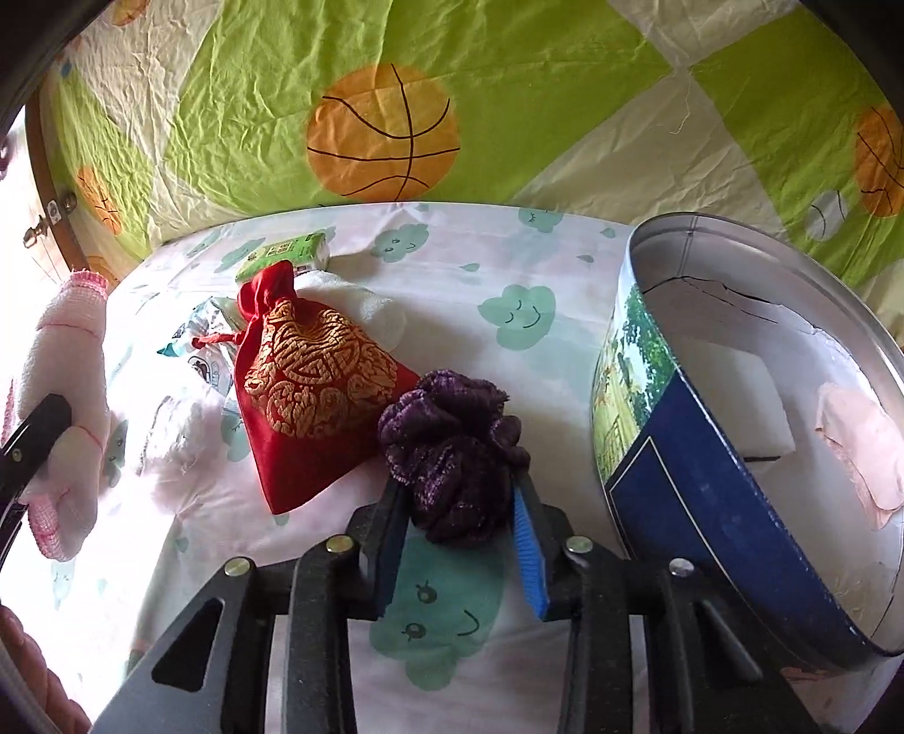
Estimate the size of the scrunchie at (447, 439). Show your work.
Physical size ≈ 6.1 cm
Opposite edges: (423, 377), (494, 532)
Size in the image = √((494 − 423)² + (532 − 377)²) = 170 px
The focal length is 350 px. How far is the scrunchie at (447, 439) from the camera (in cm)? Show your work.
Distance = focal length × physical size ÷ size in the image = 350 × 6.1 ÷ 170 = 12.6 cm
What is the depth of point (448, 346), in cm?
18.3
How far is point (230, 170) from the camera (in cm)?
27.0
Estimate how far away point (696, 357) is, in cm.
12.1
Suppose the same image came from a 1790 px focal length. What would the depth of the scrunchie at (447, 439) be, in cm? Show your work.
Distance = focal length × physical size ÷ size in the image = 1790 × 6.1 ÷ 170 = 64.2 cm
